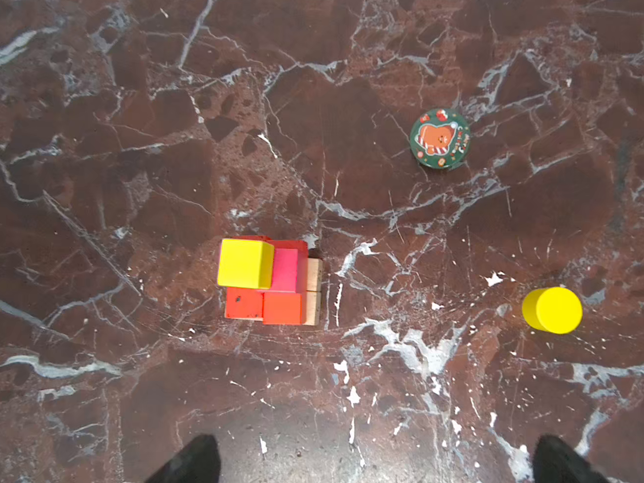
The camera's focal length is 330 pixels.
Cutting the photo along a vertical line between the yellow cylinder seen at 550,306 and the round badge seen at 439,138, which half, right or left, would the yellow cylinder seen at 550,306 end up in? Right
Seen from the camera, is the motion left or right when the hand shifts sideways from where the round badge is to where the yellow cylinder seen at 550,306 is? Right
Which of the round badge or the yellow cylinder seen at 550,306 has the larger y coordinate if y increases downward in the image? The yellow cylinder
